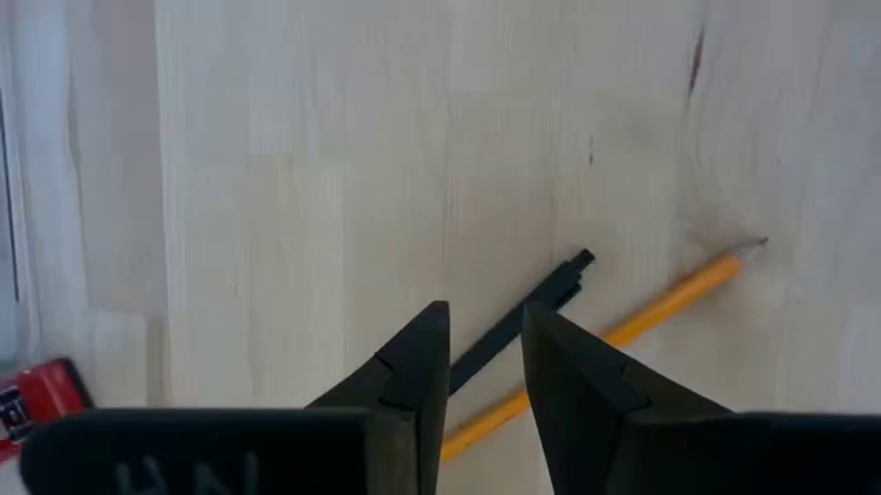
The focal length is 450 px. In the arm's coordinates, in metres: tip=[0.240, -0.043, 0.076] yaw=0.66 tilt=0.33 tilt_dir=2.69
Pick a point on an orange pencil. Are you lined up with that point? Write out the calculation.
Orange pencil: at (651, 310)
Where the gripper would land: (498, 285)
Error right in the picture ≈ 0.062 m
Error up in the picture ≈ -0.009 m
Picture right, in the arm's axes = (cos(yaw), sin(yaw)) = (cos(0.66), sin(0.66)) = (0.790, 0.613)
Picture up, in the arm's axes = (-sin(yaw), cos(yaw)) = (-0.613, 0.790)
Move = error right × picture right + error up × picture up = 0.062 × (0.790, 0.613) + (-0.009) × (-0.613, 0.790) = (0.054, 0.031) m
New position = tip + move = (0.240, -0.043) + (0.054, 0.031) = (0.294, -0.012) m
Distance to move = √(0.054² + 0.031²) = 0.062 m
Lined up (within 0.02 m)? 0.062 ≥ 0.02, so no
